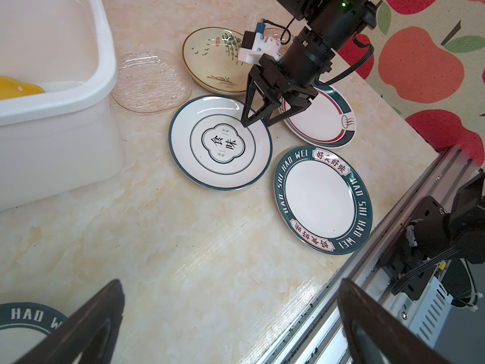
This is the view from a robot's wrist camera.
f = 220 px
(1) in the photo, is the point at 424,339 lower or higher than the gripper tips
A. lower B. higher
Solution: A. lower
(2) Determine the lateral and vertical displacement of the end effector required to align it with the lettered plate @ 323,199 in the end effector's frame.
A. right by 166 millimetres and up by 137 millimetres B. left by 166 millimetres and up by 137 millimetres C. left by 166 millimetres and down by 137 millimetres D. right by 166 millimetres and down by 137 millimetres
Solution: D. right by 166 millimetres and down by 137 millimetres
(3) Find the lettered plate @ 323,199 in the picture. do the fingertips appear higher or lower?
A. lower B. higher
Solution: A. lower
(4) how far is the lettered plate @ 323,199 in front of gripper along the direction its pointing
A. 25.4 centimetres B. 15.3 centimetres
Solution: A. 25.4 centimetres
